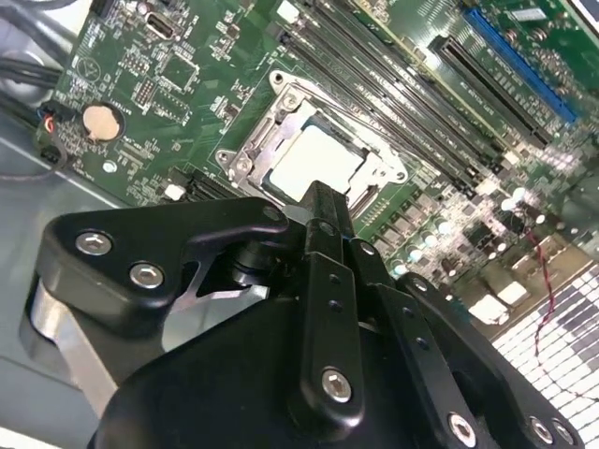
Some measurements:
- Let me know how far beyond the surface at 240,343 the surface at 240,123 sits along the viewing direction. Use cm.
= 14.7
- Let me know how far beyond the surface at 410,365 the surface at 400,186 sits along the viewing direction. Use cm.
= 16.3
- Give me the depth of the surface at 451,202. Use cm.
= 24.4
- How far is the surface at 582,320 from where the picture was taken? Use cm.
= 22.8
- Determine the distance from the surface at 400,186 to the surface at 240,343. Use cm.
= 19.0
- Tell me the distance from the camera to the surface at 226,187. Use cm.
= 23.6
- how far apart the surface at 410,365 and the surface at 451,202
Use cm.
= 19.1
